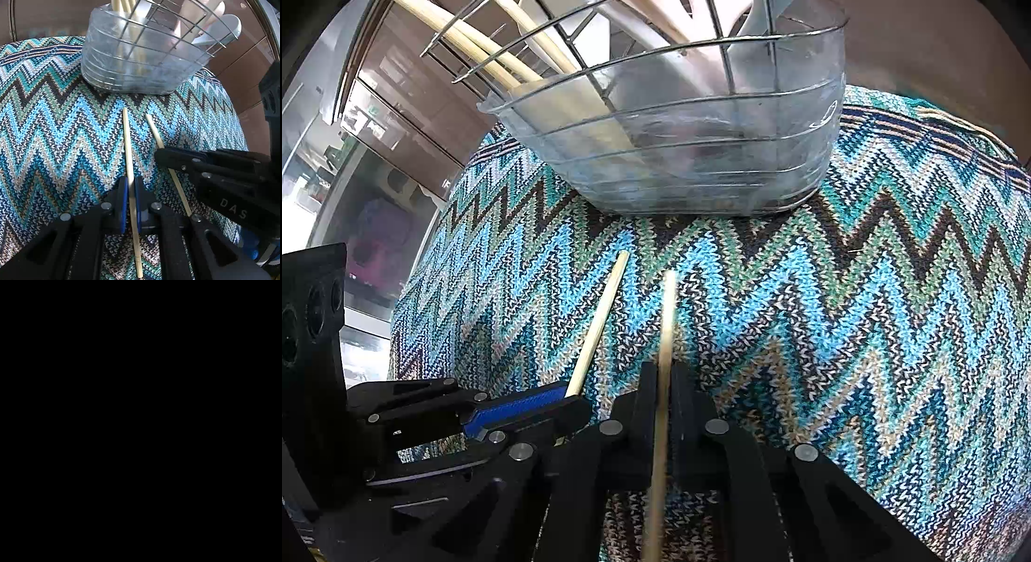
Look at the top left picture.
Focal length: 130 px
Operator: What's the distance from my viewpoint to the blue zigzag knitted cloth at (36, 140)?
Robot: approx. 9.4 cm
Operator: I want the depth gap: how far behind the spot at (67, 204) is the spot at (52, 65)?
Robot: approx. 3.3 cm
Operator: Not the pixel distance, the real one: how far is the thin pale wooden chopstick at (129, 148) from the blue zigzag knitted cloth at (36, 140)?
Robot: approx. 9.1 cm
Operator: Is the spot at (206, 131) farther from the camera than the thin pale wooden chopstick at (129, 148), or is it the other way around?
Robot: the spot at (206, 131)
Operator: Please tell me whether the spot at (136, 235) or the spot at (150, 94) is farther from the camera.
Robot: the spot at (150, 94)
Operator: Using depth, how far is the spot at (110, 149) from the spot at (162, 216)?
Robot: approx. 7.8 cm
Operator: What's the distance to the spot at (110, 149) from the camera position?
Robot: approx. 12.4 cm
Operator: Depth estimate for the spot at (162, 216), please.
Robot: approx. 6.8 cm
